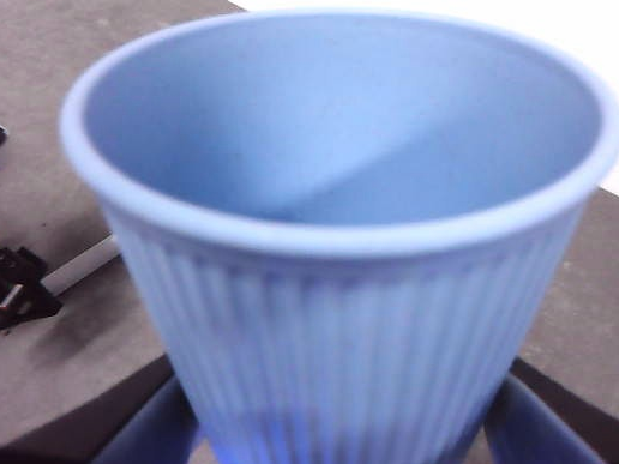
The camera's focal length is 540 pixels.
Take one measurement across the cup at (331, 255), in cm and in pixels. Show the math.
Physical span ≈ 7.1 cm
Edges: (60, 116), (516, 350)
Span in pixels = √((516 - 60)² + (350 - 116)²) = 513 px
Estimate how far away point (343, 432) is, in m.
0.08
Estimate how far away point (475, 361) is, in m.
0.07
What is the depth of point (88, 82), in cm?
7.8
